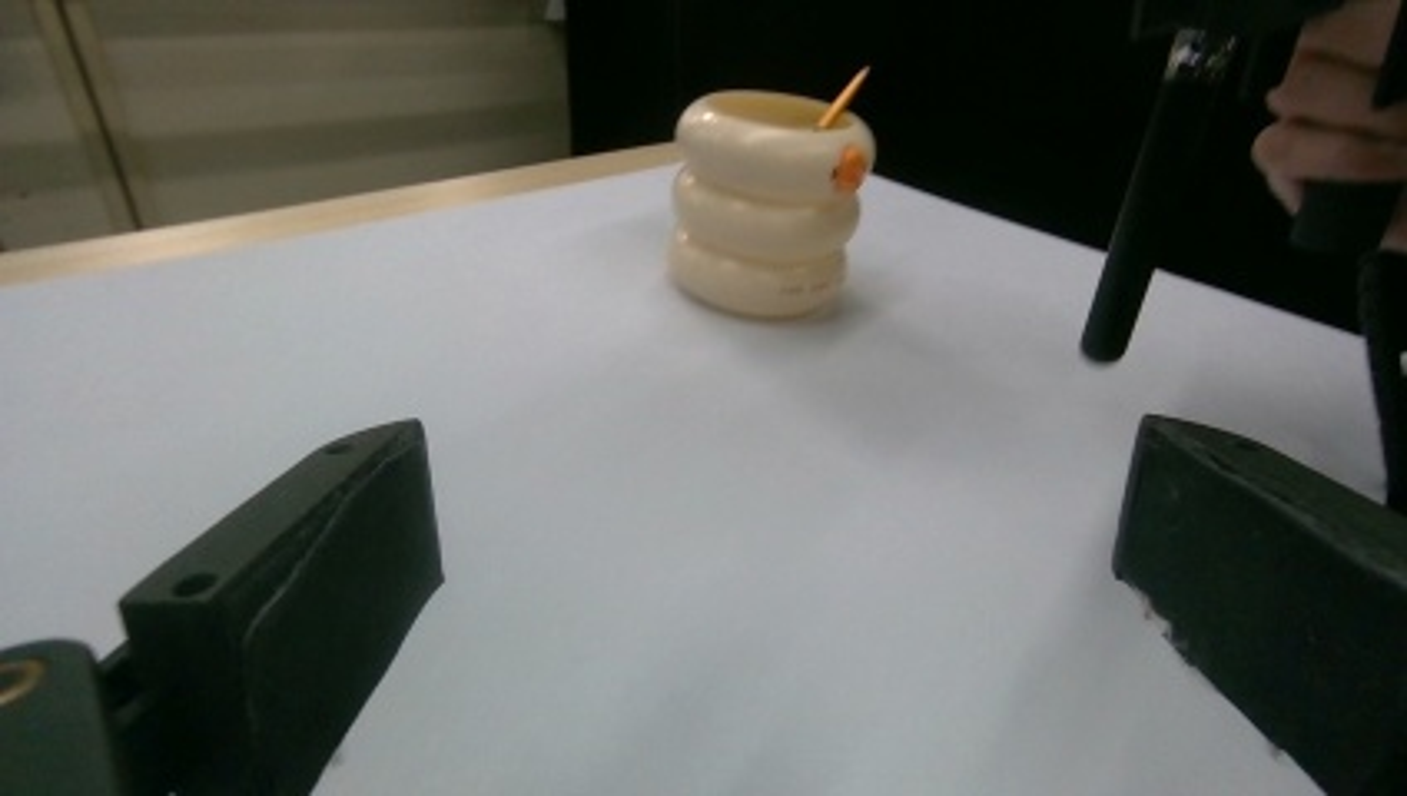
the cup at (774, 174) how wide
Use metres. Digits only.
0.094
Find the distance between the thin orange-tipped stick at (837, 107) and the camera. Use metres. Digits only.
0.377
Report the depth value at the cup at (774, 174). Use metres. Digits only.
0.339
